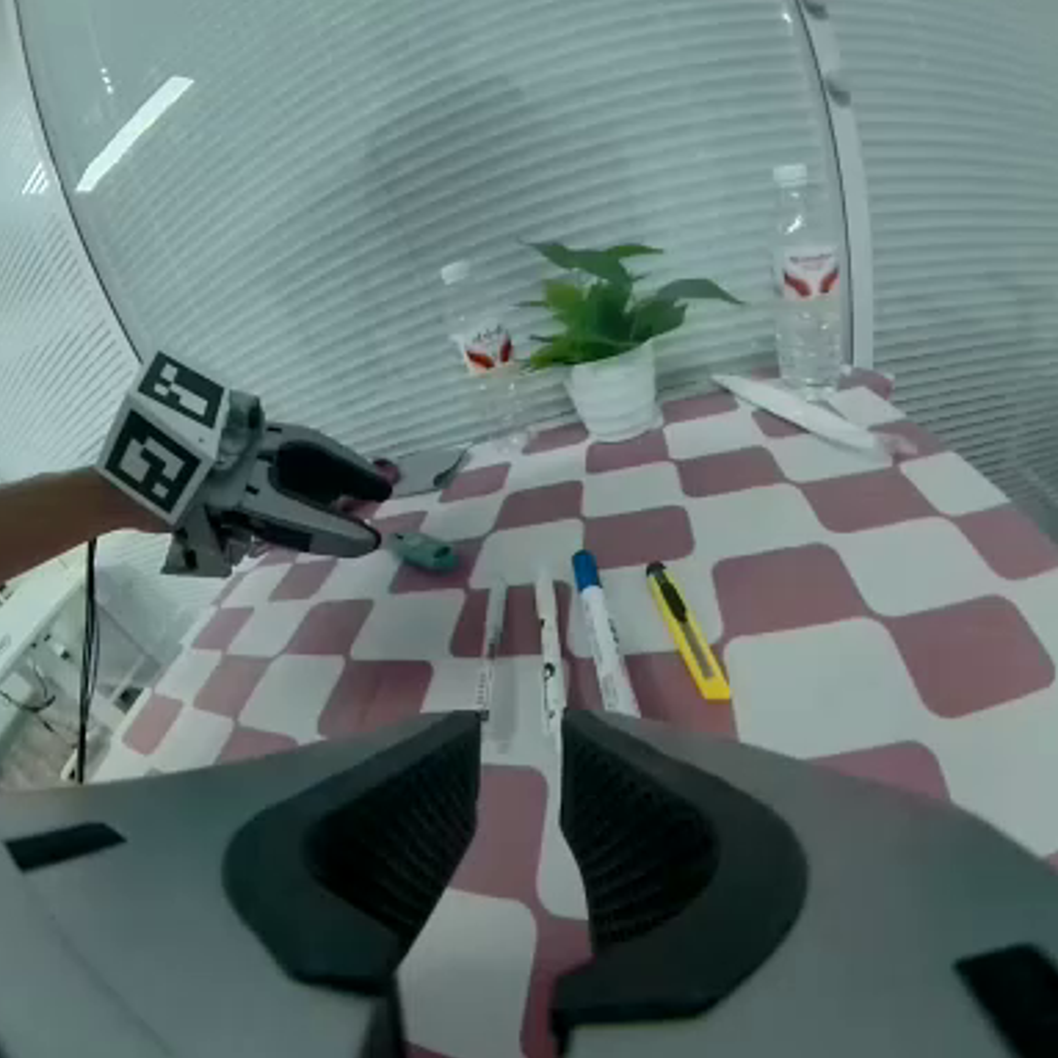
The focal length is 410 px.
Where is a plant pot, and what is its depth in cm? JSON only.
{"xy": [614, 390], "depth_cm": 40.5}
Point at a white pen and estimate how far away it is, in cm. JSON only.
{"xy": [545, 587], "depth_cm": 28.7}
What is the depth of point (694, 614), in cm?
23.7
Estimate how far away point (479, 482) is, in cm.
48.1
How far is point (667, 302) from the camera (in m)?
0.380
